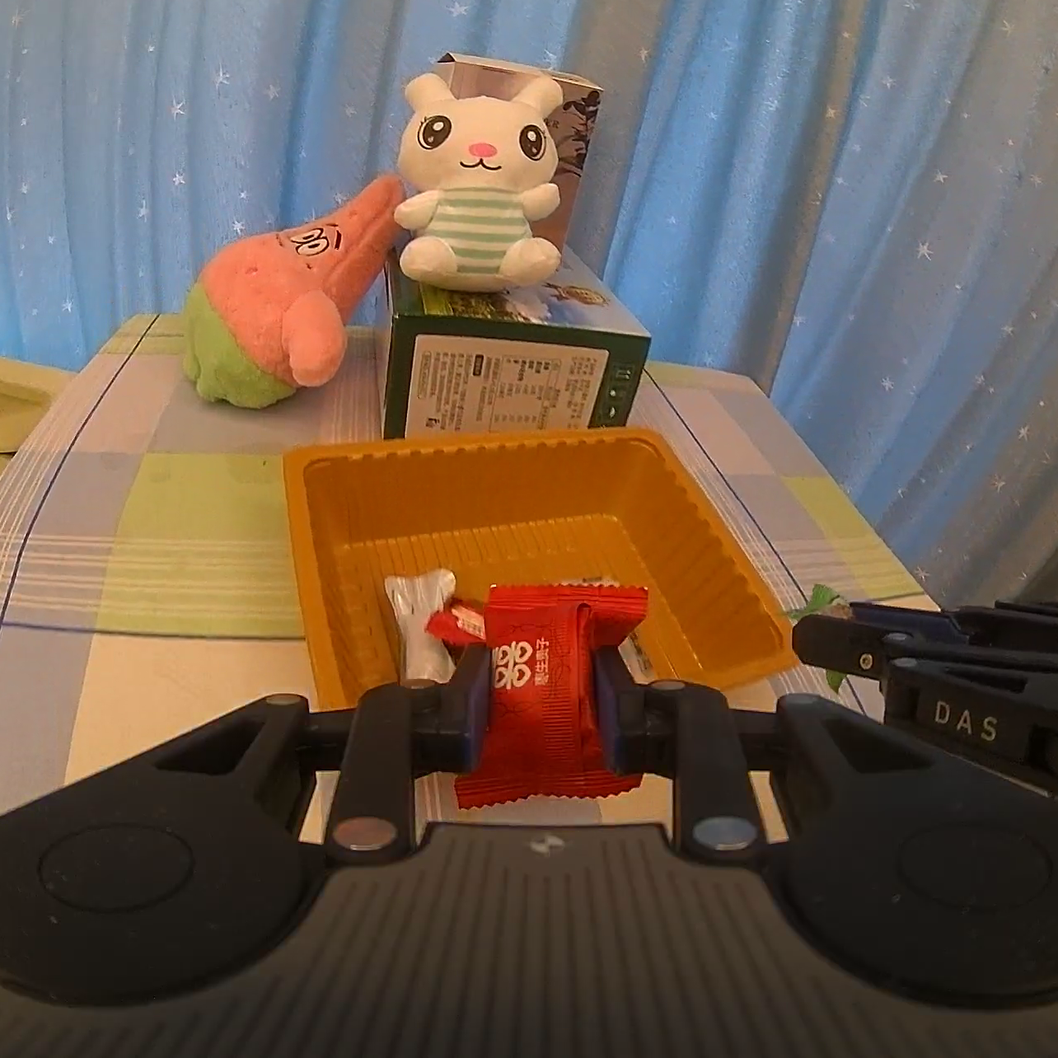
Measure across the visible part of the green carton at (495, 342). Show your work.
True span ≈ 21.0 cm
Edges: (381, 346), (649, 338)
Apparent span = √((649 - 381)² + (346 - 338)²) = 268 px
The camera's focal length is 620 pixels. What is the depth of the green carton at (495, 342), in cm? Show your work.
Depth = focal length × true span / apparent span = 620 × 21.0 / 268 = 48.6 cm
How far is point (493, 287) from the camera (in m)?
0.453
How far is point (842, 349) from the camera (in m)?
0.832
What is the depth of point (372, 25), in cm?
55.9
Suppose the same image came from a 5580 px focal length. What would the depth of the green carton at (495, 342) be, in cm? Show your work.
Depth = focal length × true span / apparent span = 5580 × 21.0 / 268 = 437.2 cm
